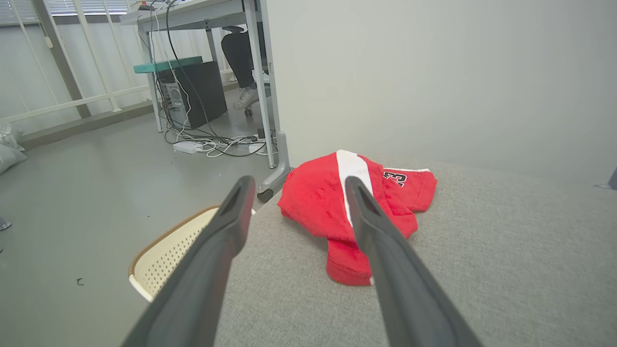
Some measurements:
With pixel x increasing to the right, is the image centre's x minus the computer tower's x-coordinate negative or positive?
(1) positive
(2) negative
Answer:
1
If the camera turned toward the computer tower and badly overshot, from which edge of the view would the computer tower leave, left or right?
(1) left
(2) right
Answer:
2
